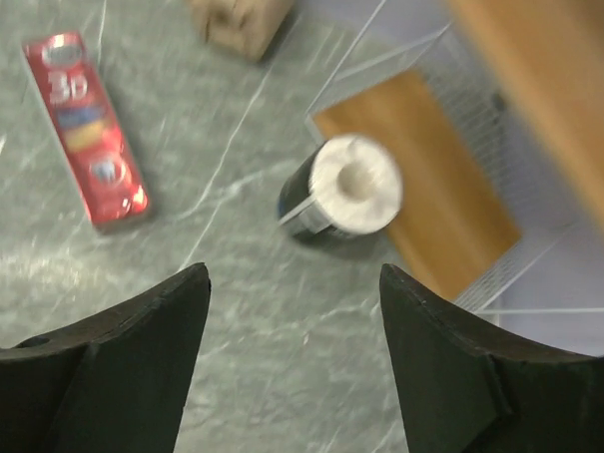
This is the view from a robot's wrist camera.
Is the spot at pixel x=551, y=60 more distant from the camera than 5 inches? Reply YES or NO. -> YES
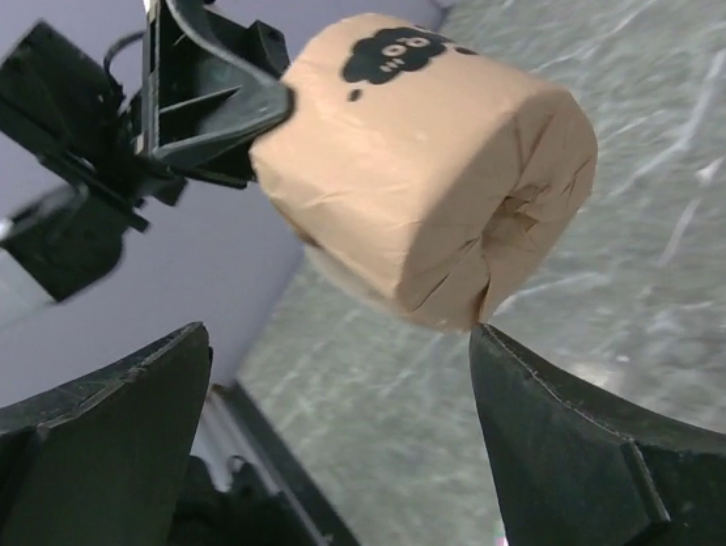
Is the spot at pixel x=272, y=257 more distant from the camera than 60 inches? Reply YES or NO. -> NO
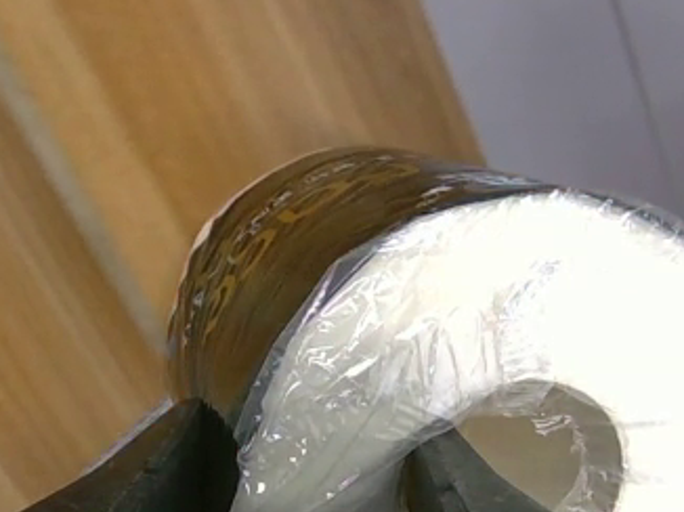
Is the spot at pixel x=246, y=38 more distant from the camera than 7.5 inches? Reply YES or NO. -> YES
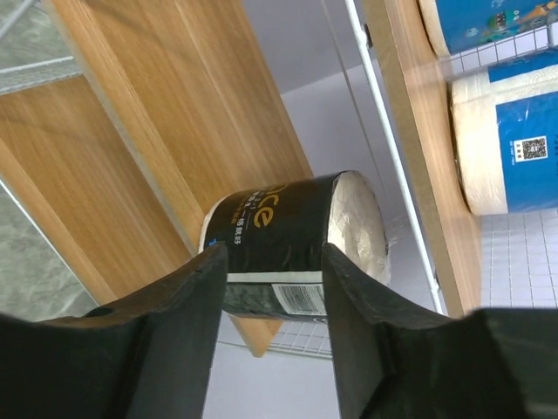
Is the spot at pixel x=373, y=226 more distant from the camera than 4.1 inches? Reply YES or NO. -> YES
